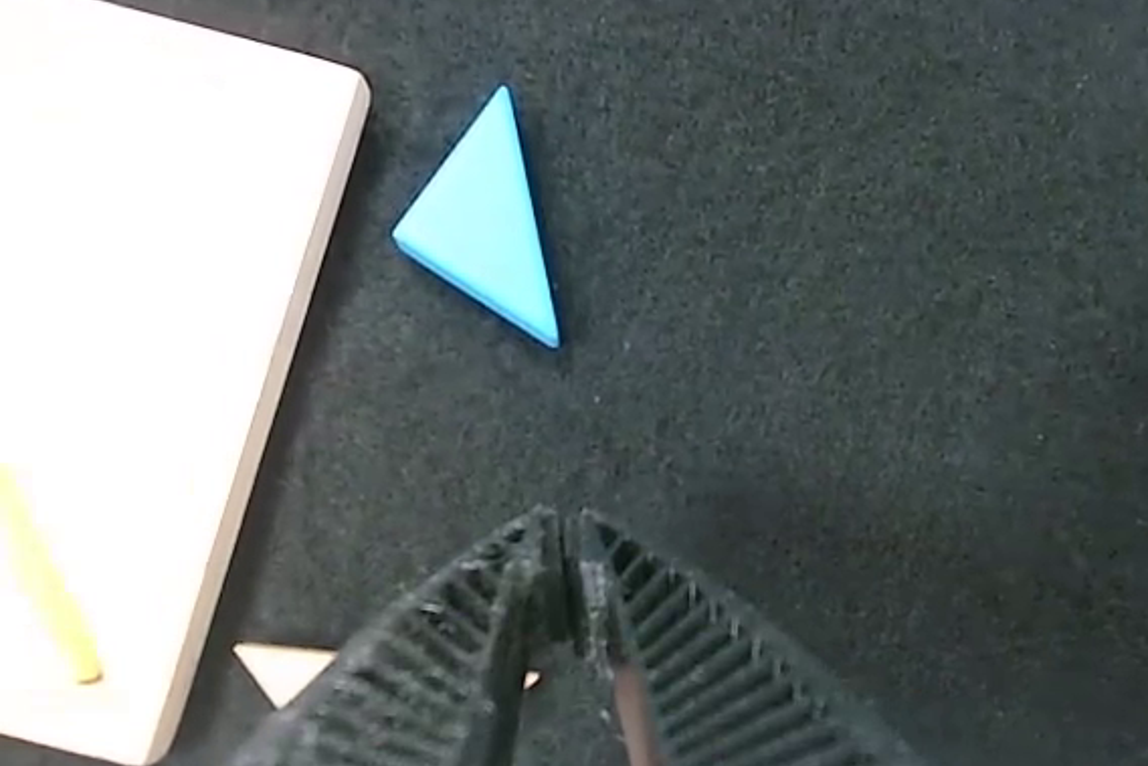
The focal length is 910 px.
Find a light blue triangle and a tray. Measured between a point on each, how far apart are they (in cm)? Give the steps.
Light blue triangle: pixel (484, 229), depth ≈ 15.9 cm
Tray: pixel (245, 290), depth ≈ 15.6 cm
Gap in the image plane ≈ 4.1 cm
Depth gap = 15.9 − 15.6 = 0.3 cm
Straight-line distance = √(gap in the image plane² + depth gap²) = √(4.1² + 0.3²) = 4.1 cm
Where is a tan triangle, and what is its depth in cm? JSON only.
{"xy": [285, 669], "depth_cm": 14.8}
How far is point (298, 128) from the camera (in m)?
0.161
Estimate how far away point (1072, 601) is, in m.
0.164
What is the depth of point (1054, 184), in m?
0.175
